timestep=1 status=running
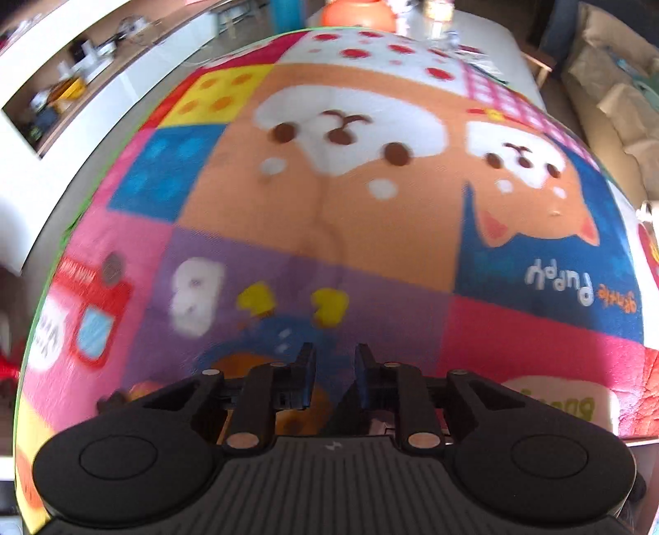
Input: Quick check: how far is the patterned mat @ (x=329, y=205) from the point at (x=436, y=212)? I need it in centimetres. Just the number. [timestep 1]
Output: 7.1
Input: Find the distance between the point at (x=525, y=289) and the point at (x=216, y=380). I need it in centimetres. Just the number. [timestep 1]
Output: 18.7
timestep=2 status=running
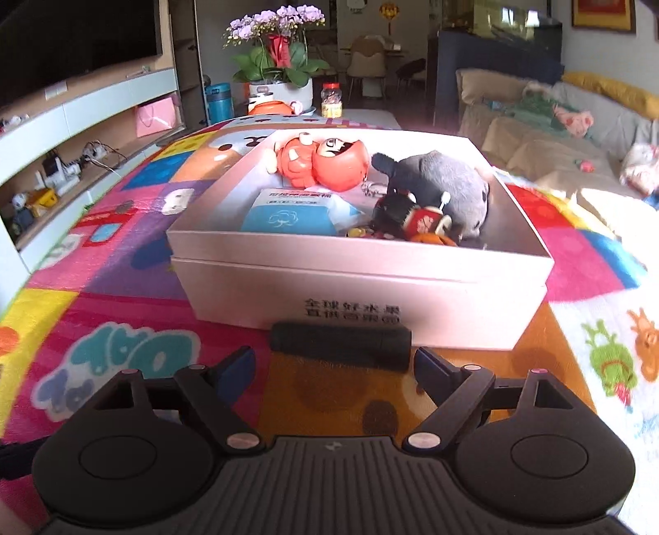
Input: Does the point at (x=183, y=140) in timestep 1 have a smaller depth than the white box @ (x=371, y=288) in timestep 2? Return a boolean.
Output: False
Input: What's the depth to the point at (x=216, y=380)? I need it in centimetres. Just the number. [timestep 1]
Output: 8.3
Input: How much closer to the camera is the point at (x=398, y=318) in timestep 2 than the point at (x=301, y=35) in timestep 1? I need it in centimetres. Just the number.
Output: 14.2
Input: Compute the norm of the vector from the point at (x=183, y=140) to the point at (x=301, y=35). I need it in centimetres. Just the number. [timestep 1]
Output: 20.9
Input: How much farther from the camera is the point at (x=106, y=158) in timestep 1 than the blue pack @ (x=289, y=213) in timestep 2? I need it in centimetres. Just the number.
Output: 79.3
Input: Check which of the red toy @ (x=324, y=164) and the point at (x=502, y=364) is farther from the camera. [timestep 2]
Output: red toy @ (x=324, y=164)
